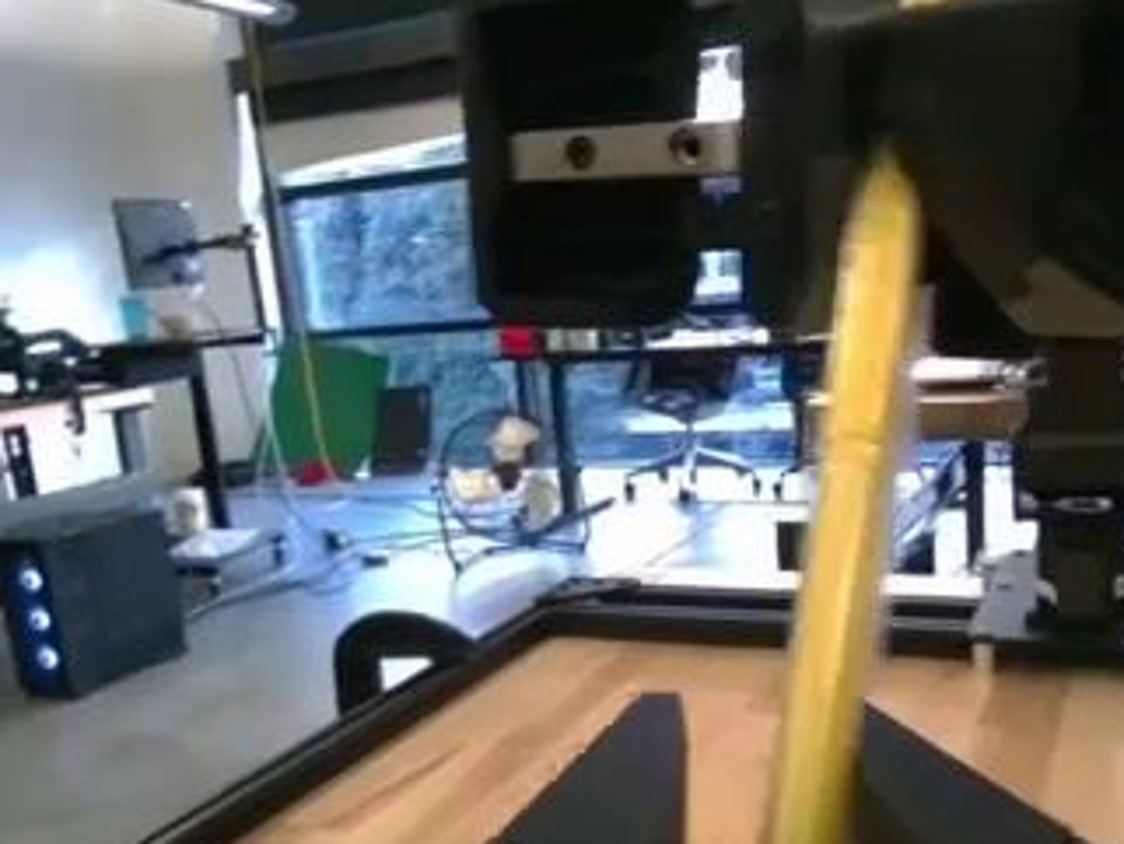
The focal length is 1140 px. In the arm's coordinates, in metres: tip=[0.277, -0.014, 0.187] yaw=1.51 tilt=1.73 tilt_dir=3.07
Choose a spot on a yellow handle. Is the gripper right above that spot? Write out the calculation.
Yellow handle: pixel (831, 509)
Spot straight below the gripper: below the image
Offset right in the image ≈ 0.008 m
Offset up in the image ≈ -0.007 m, ignoring height (the point only appears above the landing spot because of the viewpoint)
Image right, in the arm's axes = (cos(yaw), sin(yaw)) = (cos(1.51), sin(1.51)) = (0.061, 0.998)
Image up, in the arm's axes = (-sin(yaw), cos(yaw)) = (-0.998, 0.061)
Move = offset right · image right + offset up · image up = 0.008 · (0.061, 0.998) + (-0.007) · (-0.998, 0.061) = (0.007, 0.008) m
New position = tip + move = (0.277, -0.014) + (0.007, 0.008) = (0.284, -0.006) m
Length of the move = √(0.007² + 0.008²) = 0.011 m
Lined up (within 0.02 m)? 0.011 < 0.02, so yes
